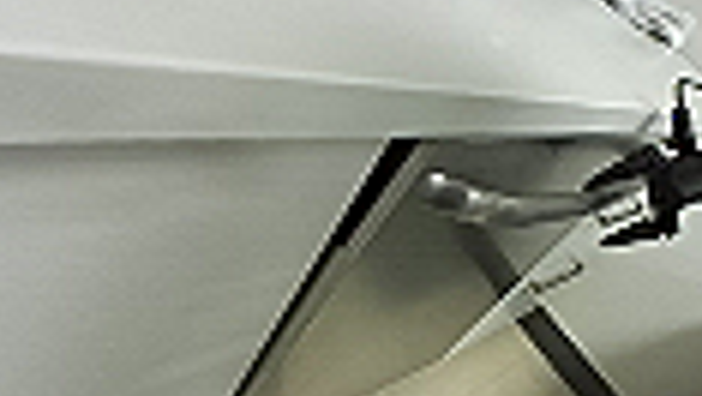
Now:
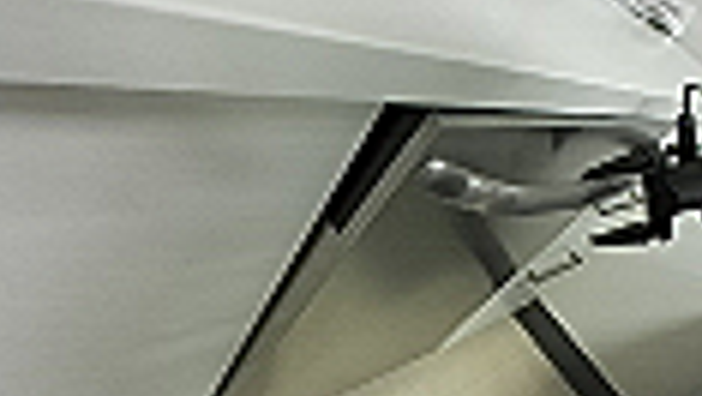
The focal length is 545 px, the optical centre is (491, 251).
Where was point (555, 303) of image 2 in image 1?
[558, 310]
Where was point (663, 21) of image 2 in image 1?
[664, 32]
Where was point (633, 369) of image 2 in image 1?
[637, 376]
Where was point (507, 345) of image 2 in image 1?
[512, 351]
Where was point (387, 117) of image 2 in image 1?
[394, 144]
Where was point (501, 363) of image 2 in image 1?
[506, 370]
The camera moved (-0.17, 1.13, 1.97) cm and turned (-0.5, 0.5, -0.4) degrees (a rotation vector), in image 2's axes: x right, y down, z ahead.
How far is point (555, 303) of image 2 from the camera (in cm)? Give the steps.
Match in image 1: (558, 310)
Lens distortion: small
With the camera's turn undone = (558, 310) rotated by (0.5, -0.5, 0.4) degrees = (553, 306)
Disparity in y = 306 - 303 = 3 px, too small to triangulate
Depth ~ 162.4 cm
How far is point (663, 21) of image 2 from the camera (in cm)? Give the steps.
Match in image 1: (664, 32)
Lens distortion: small
With the camera's turn undone = (664, 32) rotated by (0.5, -0.5, 0.4) degrees = (661, 28)
Disparity in y = 28 - 21 = 7 px, too small to triangulate
Depth ~ 121.1 cm
